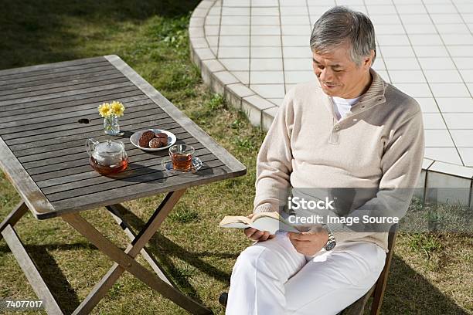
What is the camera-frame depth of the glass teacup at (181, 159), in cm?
325.4
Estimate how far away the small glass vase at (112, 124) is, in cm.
360.7
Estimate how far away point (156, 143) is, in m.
3.447
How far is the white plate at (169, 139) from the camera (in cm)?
352.7
